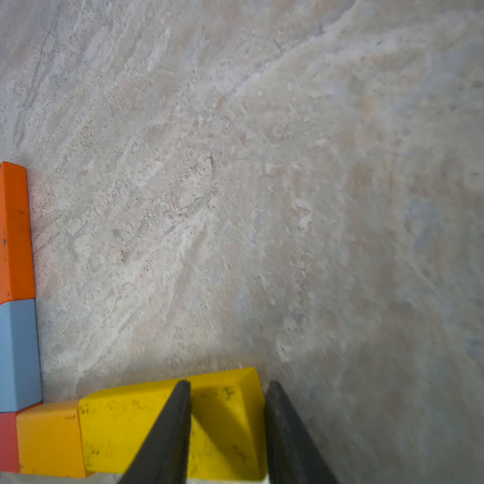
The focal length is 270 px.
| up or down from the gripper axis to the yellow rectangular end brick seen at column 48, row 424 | Down. |
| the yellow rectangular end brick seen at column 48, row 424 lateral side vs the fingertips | Left. |
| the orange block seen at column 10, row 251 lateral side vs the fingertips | Left. |
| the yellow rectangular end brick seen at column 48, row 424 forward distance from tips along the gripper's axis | 2.2 centimetres. |
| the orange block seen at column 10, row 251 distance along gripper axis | 8.8 centimetres. |
